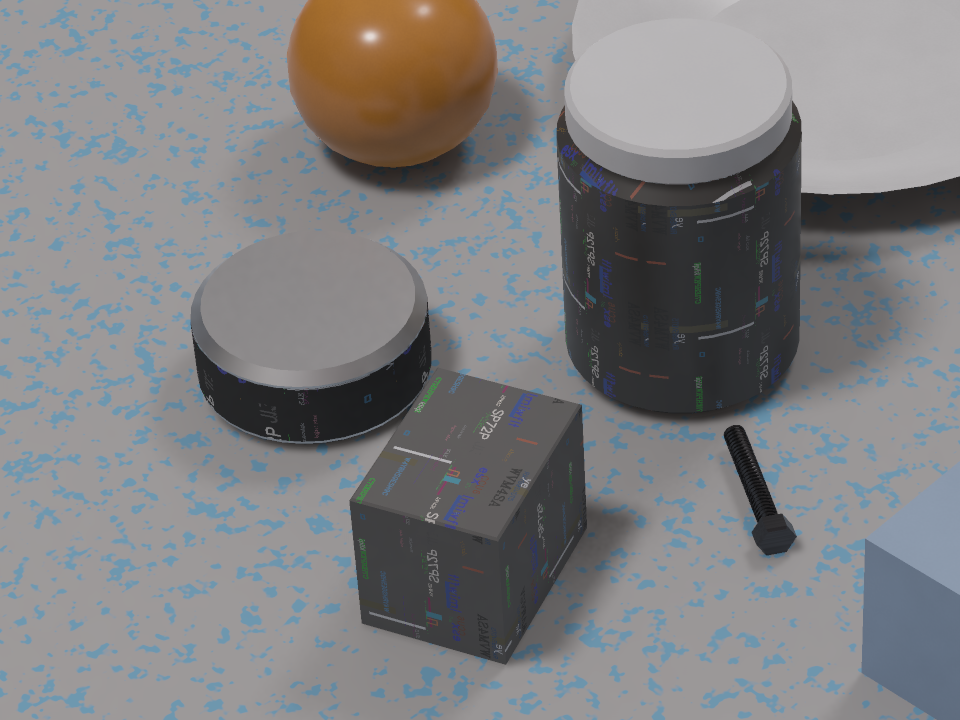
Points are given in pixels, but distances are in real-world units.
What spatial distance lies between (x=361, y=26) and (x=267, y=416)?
0.168 meters

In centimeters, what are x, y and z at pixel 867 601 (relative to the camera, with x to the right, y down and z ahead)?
(12.5, 7.8, 118.6)

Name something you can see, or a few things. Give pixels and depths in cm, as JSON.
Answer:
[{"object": "bolt", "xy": [768, 520], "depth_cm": 124.8}, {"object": "jar", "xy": [680, 215], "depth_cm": 124.0}]

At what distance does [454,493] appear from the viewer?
1198 mm

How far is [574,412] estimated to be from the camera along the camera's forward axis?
1225 mm

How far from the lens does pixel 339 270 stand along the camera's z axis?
1.323 meters

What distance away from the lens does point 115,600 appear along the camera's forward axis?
1252 millimetres

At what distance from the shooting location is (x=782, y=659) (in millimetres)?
1216

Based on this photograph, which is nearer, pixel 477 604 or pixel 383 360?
pixel 477 604

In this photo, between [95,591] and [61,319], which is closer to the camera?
[95,591]

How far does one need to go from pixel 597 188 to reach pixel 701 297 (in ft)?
0.179

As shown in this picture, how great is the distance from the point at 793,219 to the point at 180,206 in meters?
0.262

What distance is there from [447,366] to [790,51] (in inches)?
8.75

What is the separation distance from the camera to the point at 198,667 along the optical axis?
1227mm

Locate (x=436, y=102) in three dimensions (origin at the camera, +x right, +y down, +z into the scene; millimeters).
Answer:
(-16, -97, 1378)

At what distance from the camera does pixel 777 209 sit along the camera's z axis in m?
1.258

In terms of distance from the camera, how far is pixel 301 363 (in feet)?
4.219

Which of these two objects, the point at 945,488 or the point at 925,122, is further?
the point at 925,122
